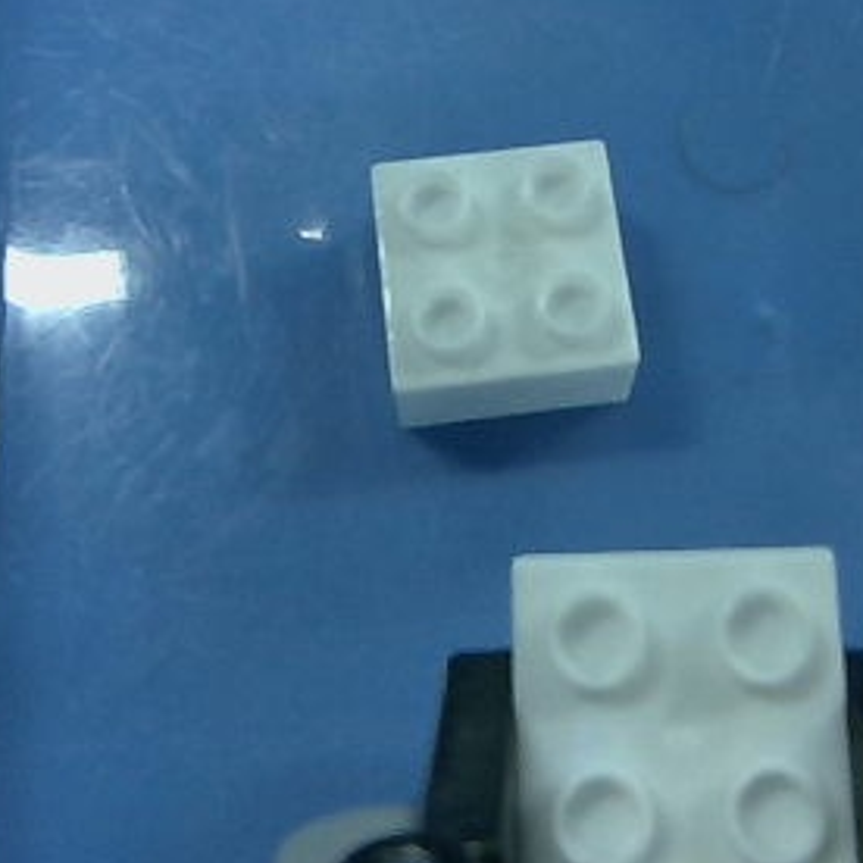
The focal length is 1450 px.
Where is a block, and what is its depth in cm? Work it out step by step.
Location: (673, 673)
Endpoints: (521, 732), (843, 722)
Size in the image = √((843 - 521)² + (732 - 722)²) = 322 px
Physical size ≈ 3.0 cm
Depth = focal length · physical size / size in the image = 1450 · 3.0 / 322 = 13.5 cm
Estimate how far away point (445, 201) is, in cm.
19.6
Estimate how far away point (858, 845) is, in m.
0.137
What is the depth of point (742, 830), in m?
0.134
